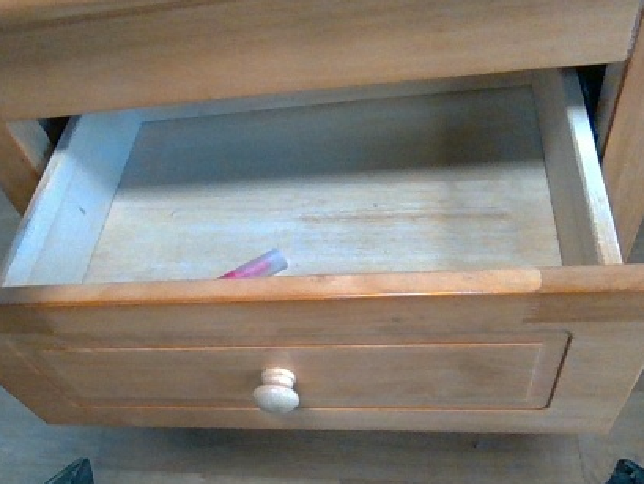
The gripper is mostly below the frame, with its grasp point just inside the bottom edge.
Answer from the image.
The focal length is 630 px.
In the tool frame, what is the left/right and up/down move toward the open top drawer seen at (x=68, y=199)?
163 millimetres to the left; 67 millimetres down
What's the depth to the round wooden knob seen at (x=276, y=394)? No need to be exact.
342 millimetres
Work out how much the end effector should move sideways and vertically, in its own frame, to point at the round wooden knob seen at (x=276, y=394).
15 millimetres to the left; 130 millimetres down
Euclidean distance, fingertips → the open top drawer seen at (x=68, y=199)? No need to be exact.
391 millimetres
